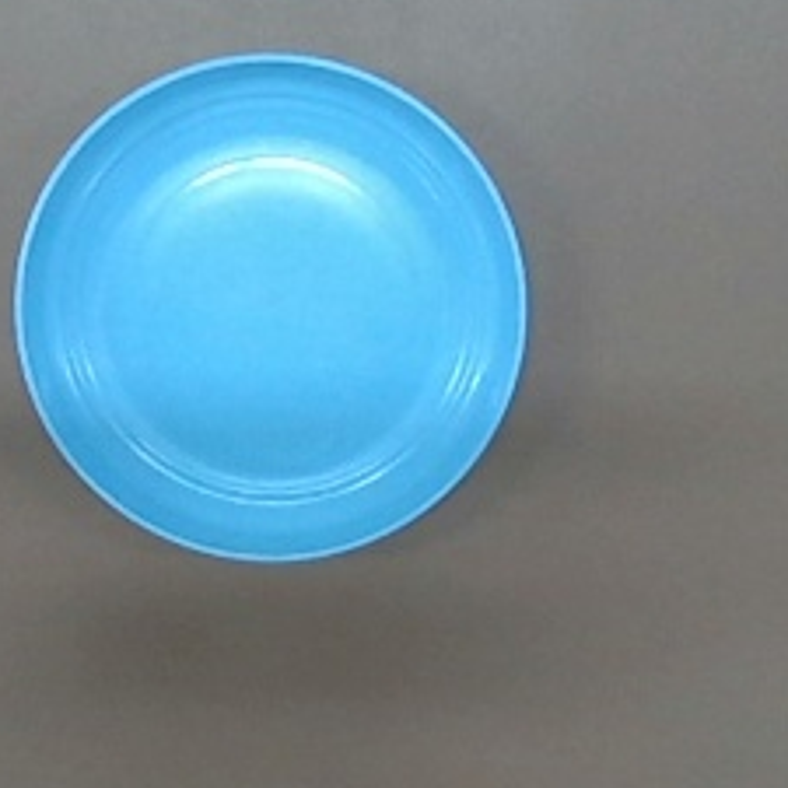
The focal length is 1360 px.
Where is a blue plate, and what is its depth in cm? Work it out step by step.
Location: (271, 271)
Edge pixels: (19, 308), (523, 308)
Span in the image = 523 - 19 = 504 px
True span ≈ 19.6 cm
Depth = focal length × true span / span in the image = 1360 × 19.6 / 504 = 52.9 cm
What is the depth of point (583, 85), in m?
0.532
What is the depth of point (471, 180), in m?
0.519
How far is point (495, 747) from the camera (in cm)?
58.3
